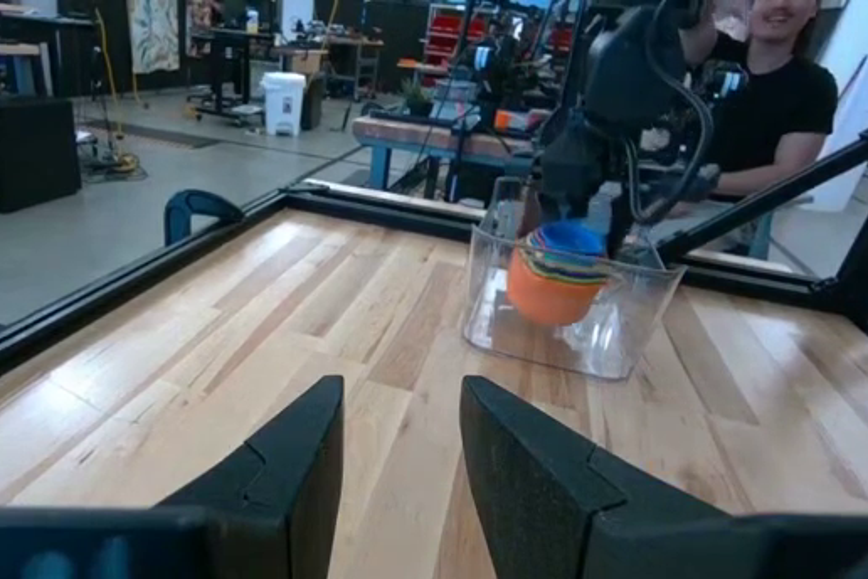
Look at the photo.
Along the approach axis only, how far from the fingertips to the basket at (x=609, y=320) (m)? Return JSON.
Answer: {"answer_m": 0.314}
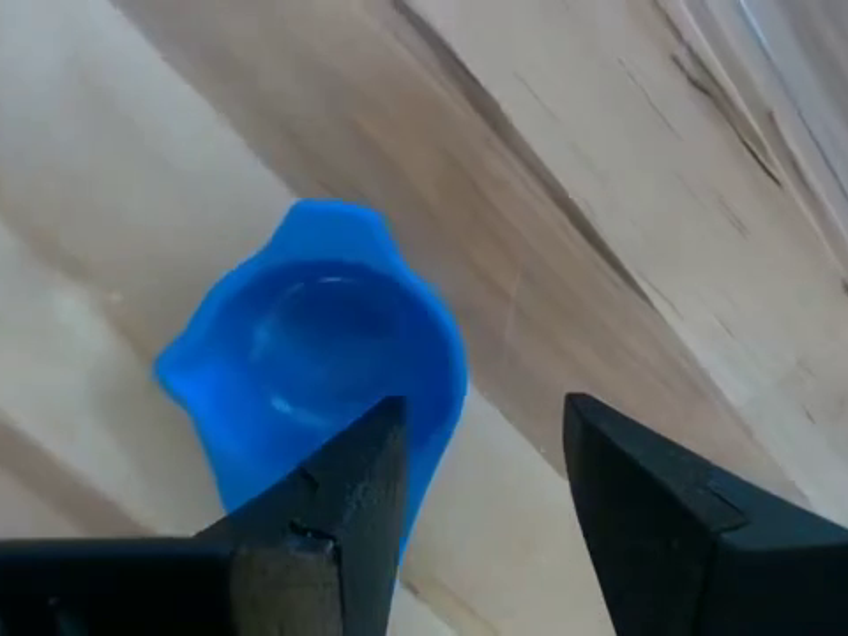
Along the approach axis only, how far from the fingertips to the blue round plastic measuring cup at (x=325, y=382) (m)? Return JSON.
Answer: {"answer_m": 0.016}
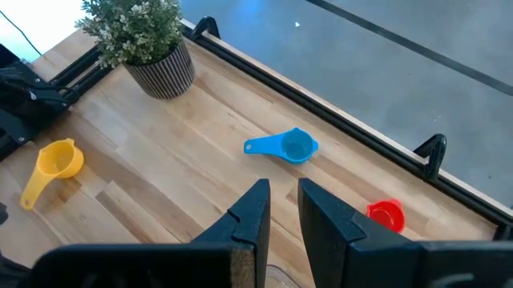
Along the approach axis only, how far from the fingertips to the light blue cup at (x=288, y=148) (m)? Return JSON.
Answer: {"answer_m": 0.377}
